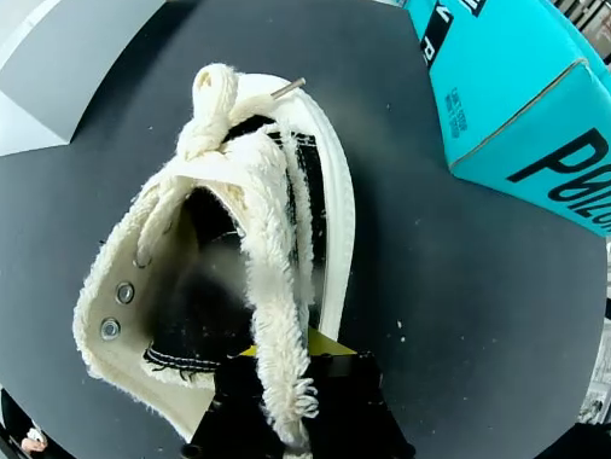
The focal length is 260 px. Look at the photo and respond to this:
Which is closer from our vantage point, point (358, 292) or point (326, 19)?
point (358, 292)

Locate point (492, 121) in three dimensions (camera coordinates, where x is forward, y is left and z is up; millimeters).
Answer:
(124, -123, 73)

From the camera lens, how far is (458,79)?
0.159 metres

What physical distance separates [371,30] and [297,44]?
96mm

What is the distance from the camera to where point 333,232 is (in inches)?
5.57

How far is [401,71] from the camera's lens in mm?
212

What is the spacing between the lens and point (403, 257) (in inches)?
6.78

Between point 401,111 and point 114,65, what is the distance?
351 mm

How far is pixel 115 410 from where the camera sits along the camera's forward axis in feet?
0.436

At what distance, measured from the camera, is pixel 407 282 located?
0.554ft

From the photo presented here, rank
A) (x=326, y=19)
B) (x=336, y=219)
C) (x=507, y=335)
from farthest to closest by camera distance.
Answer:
(x=326, y=19) → (x=507, y=335) → (x=336, y=219)

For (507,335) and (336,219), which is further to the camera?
(507,335)

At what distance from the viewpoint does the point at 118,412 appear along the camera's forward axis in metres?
0.133

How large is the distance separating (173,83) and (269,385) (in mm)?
263

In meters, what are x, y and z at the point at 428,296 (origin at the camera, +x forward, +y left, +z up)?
(0.167, -0.090, -0.048)

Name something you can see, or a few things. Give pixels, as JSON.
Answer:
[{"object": "cream canvas shoe", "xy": [239, 231]}, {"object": "teal shoebox", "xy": [518, 110]}]

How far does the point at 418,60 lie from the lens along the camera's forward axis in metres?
0.218

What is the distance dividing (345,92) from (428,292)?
7.03 inches
